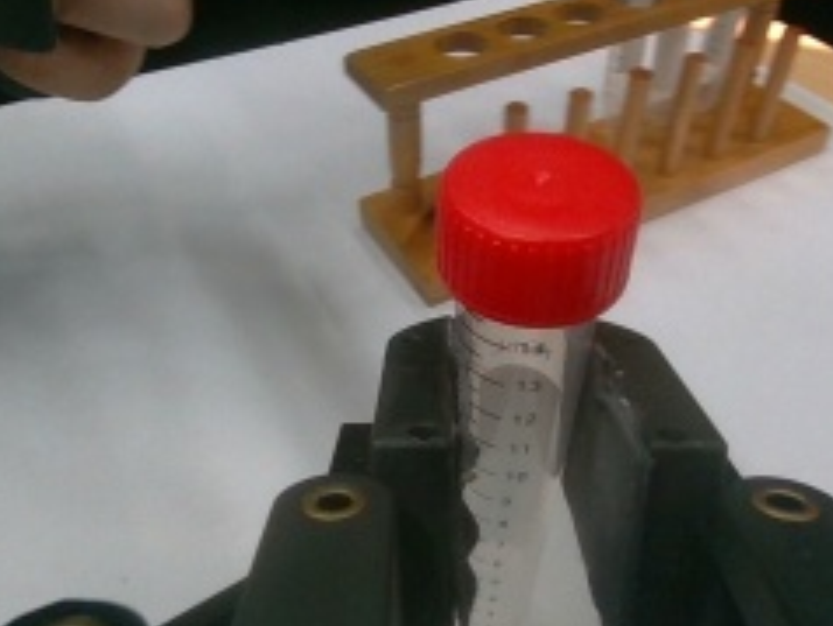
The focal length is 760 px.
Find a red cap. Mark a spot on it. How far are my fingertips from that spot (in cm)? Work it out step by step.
Where the fingertips would meet: pixel (499, 403), depth: about 11.2 cm
Red cap: pixel (540, 197), depth: about 6.6 cm
Ahead = object depth - fingertip depth = 6.6 - 11.2 = -4.6 cm
Right of the fingertips: about 0.0 cm
Down from the fingertips: about -2.1 cm
Distance = sqrt(ahead^2 + right^2 + down^2) = sqrt((-4.6)^2 + 0.0^2 + (-2.1)^2) = 5.1 cm
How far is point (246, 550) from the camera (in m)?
0.244
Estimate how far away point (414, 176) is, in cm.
32.8
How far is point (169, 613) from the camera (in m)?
0.229
